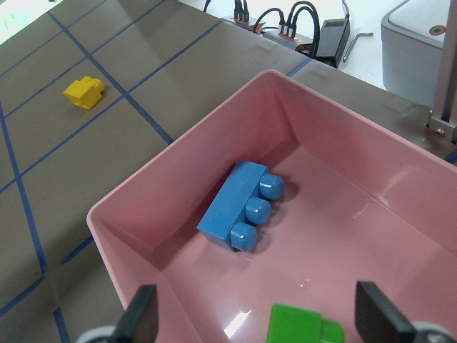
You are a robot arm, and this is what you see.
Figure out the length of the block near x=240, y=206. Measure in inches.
approx. 3.9 inches
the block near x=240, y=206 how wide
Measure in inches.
approx. 2.4 inches
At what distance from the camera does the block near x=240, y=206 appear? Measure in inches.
approx. 13.7 inches
